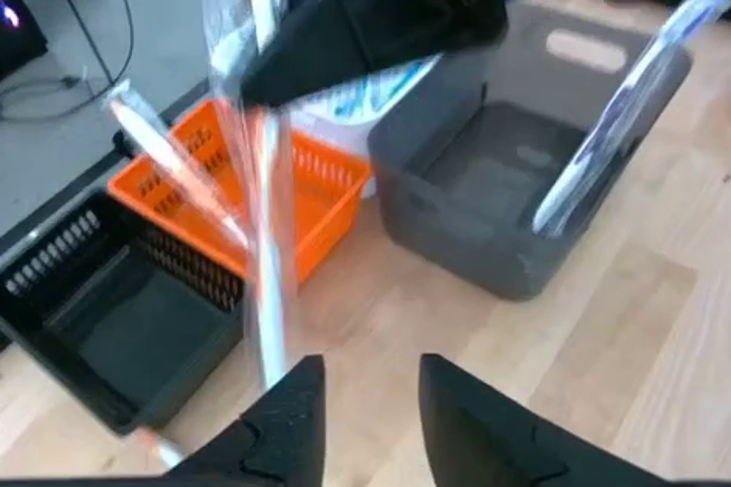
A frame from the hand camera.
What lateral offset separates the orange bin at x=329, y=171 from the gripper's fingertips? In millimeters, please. 6 to the left
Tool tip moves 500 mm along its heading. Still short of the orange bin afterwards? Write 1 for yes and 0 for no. 0
